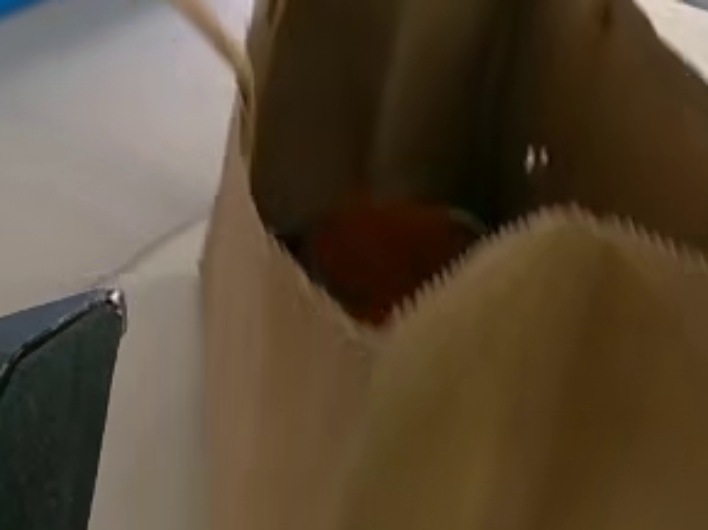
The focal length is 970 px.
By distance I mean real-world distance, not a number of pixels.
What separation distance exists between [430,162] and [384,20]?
0.06m

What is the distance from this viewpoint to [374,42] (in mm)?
286

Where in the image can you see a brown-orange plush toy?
[384,245]

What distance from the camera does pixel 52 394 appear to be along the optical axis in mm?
82

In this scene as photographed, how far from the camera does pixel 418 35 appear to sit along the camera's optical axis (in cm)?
28.5

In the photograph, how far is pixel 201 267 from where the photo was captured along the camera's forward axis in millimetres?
346

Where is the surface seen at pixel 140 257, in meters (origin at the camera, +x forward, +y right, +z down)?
(0.355, -0.078, -0.003)

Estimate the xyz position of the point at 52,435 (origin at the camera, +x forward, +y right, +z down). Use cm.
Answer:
(8.1, -2.5, 1.4)

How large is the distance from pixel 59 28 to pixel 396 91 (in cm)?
27.5

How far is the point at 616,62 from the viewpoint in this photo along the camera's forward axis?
0.26m

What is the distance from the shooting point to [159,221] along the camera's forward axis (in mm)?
376

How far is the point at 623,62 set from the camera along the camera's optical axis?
0.25 m

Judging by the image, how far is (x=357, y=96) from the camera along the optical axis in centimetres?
29.7
